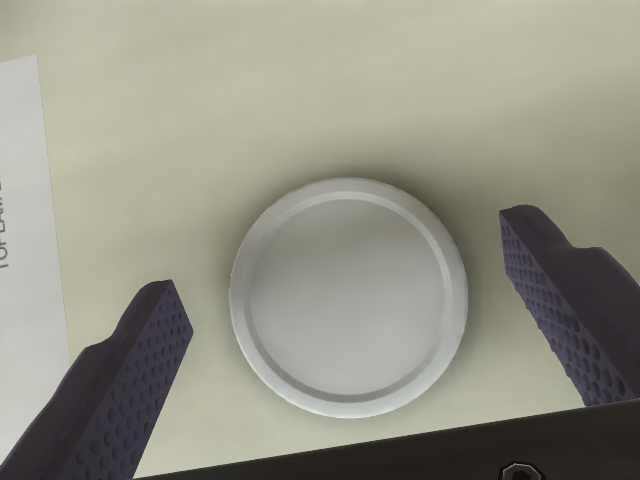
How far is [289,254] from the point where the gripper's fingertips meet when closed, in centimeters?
2.4

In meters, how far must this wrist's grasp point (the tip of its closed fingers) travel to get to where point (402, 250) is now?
0.026

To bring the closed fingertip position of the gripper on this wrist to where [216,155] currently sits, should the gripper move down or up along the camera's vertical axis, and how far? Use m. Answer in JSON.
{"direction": "up", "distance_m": 0.040}

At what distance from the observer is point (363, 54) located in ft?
0.593

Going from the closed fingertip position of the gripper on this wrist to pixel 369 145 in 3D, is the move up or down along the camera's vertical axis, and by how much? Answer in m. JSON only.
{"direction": "up", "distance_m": 0.042}

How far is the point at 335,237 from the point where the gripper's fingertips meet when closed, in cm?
2.0

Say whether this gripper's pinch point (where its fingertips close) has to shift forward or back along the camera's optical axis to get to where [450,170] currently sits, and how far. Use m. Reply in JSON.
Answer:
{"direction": "forward", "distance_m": 0.020}

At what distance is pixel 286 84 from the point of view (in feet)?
0.603

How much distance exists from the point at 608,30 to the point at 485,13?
0.129ft

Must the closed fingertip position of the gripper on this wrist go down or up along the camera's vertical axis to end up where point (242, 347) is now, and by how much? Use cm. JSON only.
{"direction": "down", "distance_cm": 2.5}

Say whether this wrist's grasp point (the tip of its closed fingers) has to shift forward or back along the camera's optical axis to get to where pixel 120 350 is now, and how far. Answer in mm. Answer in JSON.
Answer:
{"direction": "back", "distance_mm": 29}

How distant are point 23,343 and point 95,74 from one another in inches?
4.03

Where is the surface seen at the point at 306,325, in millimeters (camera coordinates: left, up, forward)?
(4, -27, 168)

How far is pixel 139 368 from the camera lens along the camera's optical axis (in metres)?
0.124

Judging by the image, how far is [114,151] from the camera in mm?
191

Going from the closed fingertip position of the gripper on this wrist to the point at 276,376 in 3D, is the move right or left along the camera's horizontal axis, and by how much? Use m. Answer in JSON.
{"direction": "left", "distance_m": 0.019}

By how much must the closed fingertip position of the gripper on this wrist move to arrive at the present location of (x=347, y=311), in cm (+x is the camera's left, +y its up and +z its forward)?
(-0.4, -1.3, 1.4)

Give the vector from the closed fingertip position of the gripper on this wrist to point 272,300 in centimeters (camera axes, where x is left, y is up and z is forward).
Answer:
(2.0, -1.0, 1.8)

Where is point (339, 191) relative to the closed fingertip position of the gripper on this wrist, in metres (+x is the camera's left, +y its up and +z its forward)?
(-0.002, 0.026, 0.016)

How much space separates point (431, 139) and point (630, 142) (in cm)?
6.2
